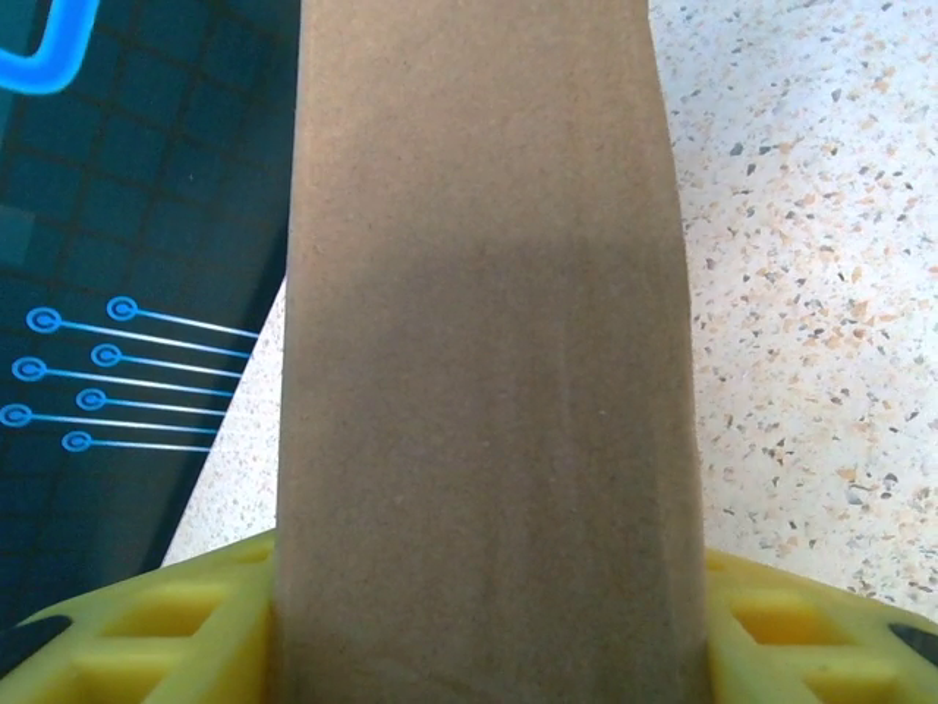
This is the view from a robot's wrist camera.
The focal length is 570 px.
The box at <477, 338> sits 4.3 centimetres from the gripper's fingertips.
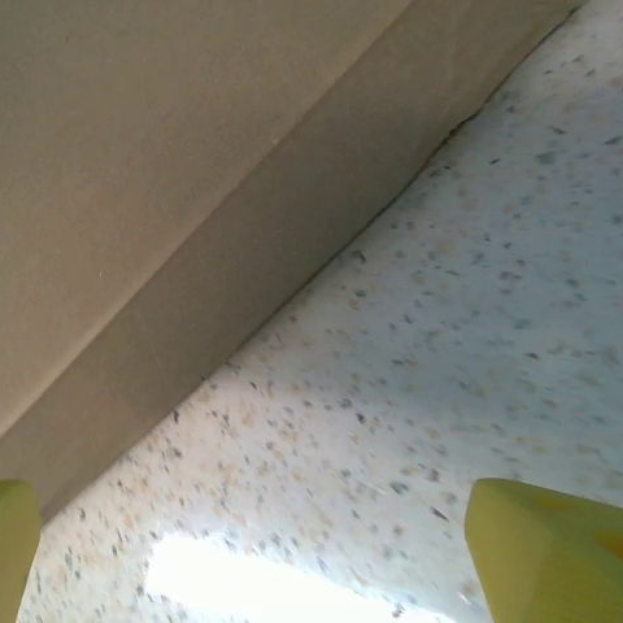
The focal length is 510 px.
The paper box at <87, 170> sits 14.0 centimetres from the gripper's fingertips.
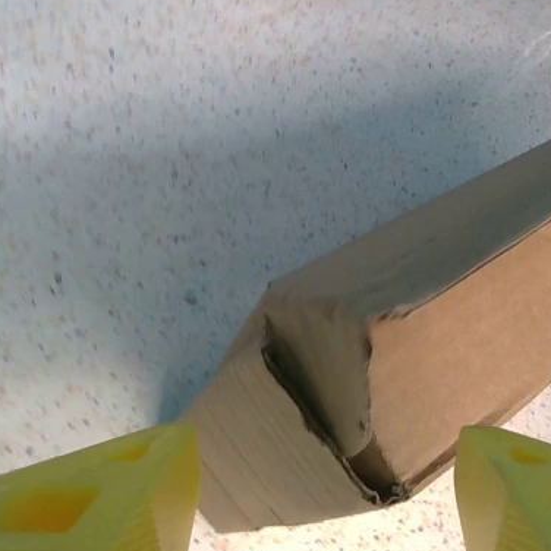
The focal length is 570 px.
The box at <496, 318> sits 7.4 centimetres from the gripper's fingertips.
